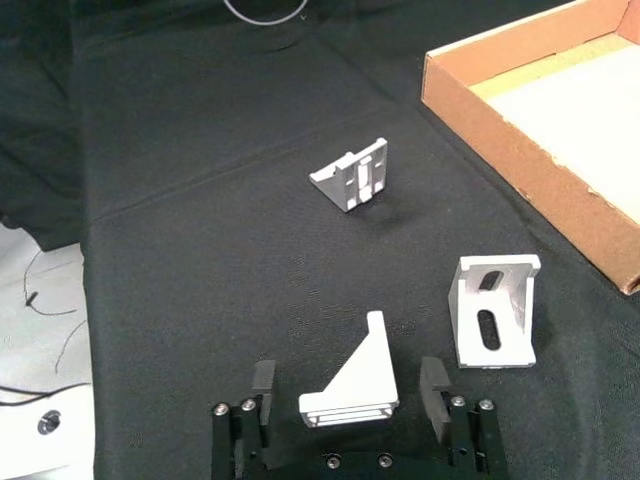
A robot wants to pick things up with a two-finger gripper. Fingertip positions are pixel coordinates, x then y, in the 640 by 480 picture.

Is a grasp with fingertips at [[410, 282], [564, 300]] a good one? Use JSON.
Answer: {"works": true}

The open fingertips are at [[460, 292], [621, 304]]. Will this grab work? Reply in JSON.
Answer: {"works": false, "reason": "finger_hits_object"}

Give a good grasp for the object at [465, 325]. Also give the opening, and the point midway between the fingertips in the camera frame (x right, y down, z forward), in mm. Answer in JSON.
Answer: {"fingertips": [[432, 321], [548, 318]], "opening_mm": 56, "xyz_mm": [85, 40, 195]}

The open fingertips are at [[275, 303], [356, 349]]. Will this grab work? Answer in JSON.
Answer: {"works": false, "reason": "finger_hits_object"}

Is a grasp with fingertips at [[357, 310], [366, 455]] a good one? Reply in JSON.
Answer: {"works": true}

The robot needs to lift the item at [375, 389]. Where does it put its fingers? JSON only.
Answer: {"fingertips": [[292, 398], [405, 385]]}

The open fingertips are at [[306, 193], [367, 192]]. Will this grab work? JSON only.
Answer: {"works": false, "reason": "finger_hits_object"}

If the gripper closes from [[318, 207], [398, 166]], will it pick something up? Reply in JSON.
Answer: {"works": true}

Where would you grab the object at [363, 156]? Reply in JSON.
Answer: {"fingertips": [[312, 210], [394, 157]]}

